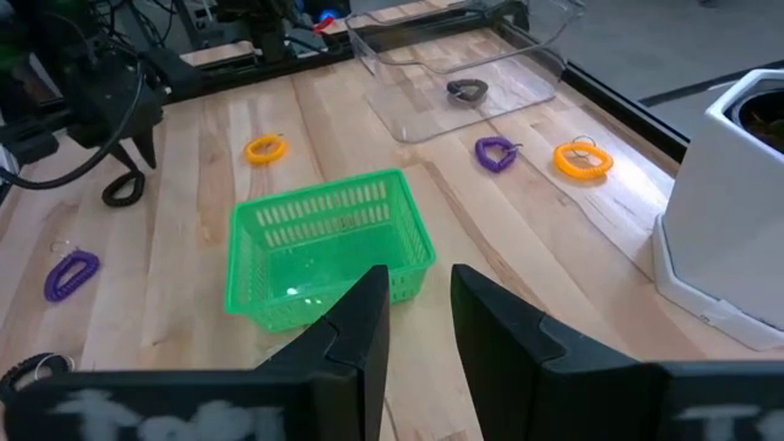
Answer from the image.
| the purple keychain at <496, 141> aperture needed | 4.5 cm |
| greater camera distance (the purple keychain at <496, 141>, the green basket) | the purple keychain |
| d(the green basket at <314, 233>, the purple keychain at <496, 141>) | 23.2 cm |
